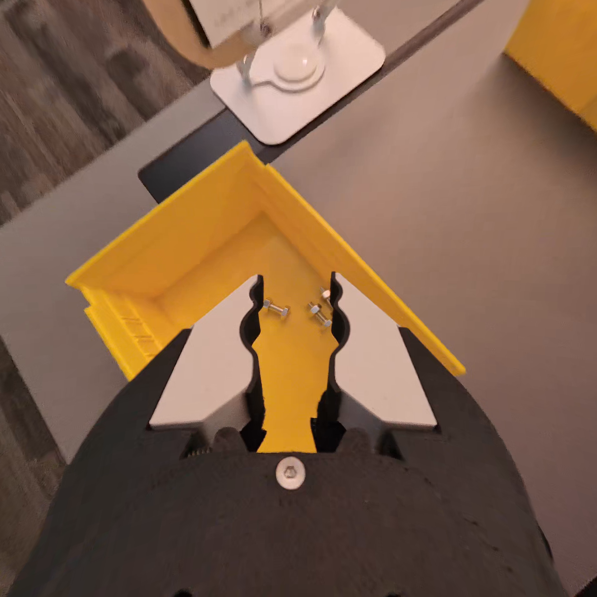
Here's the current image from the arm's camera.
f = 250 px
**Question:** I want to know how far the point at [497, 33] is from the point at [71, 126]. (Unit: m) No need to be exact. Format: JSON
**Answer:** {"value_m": 1.80}

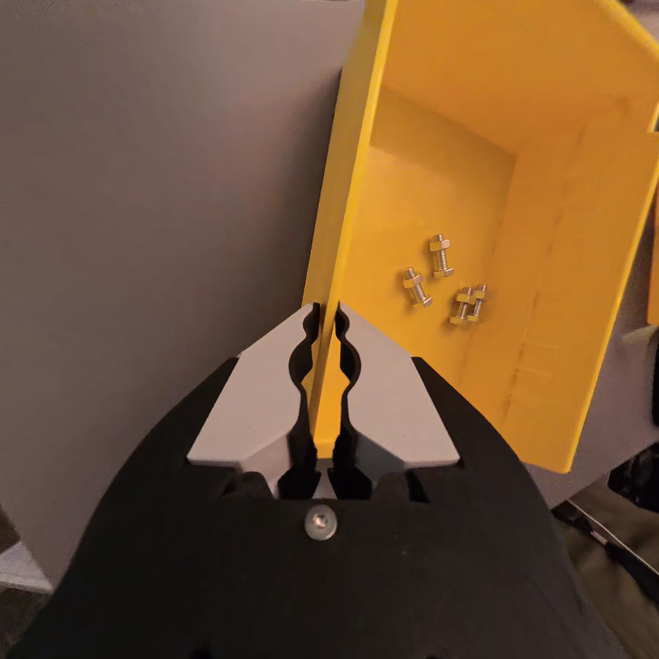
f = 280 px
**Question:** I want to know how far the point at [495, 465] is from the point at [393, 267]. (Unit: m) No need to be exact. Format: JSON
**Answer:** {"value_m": 0.19}

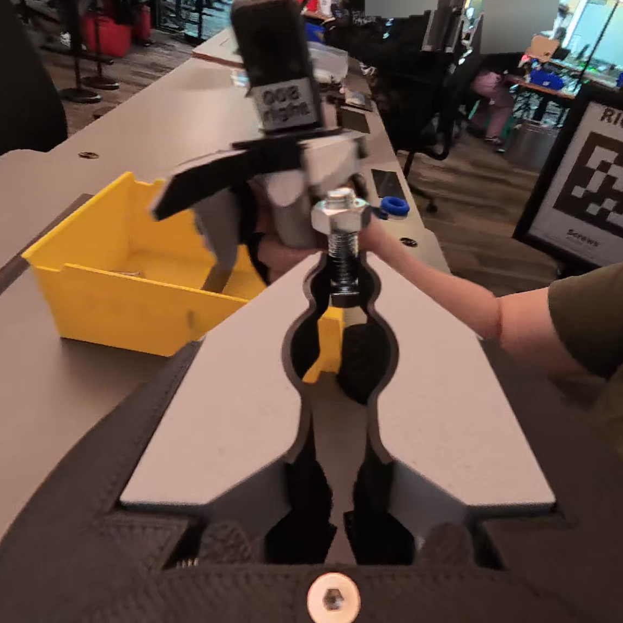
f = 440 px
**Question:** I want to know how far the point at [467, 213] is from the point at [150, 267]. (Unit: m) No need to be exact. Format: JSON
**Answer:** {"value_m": 2.69}

